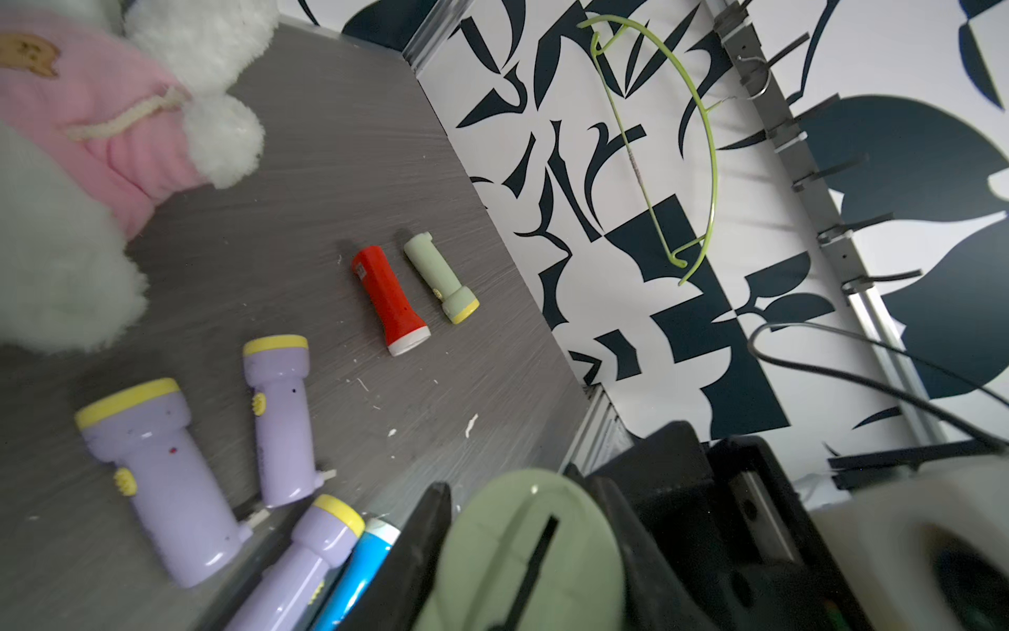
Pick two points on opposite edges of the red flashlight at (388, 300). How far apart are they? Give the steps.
Real size ≈ 12.0 cm
Edges: (363, 249), (412, 348)
Size in pixels = √((412 − 363)² + (348 − 249)²) = 110 px
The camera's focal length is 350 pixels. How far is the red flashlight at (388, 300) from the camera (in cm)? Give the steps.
Distance from the camera = focal length × real size / size in pixels = 350 × 12.0 / 110 = 38.2 cm
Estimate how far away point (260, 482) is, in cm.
27.1
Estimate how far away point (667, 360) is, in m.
0.687
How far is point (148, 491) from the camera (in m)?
0.210
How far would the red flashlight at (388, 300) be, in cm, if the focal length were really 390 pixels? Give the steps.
Distance from the camera = focal length × real size / size in pixels = 390 × 12.0 / 110 = 42.5 cm
